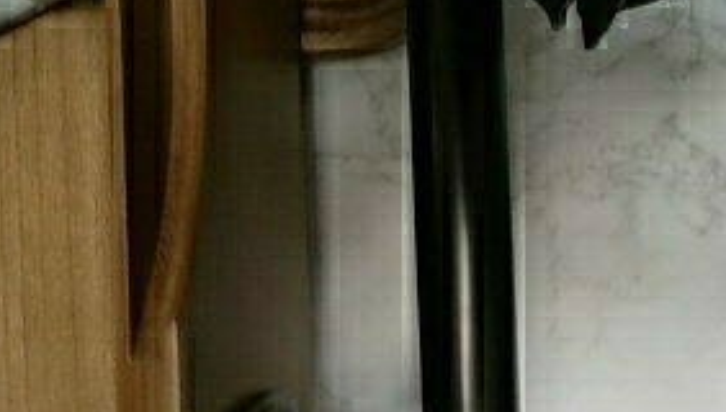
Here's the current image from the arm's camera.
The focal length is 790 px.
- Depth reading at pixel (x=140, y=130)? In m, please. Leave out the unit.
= 0.153
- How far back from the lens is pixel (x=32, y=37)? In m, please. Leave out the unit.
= 0.241
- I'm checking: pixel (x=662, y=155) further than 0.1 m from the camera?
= yep
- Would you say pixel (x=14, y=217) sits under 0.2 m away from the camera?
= nope
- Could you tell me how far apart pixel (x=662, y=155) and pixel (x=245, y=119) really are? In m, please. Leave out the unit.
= 0.129
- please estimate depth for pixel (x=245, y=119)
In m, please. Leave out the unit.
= 0.193
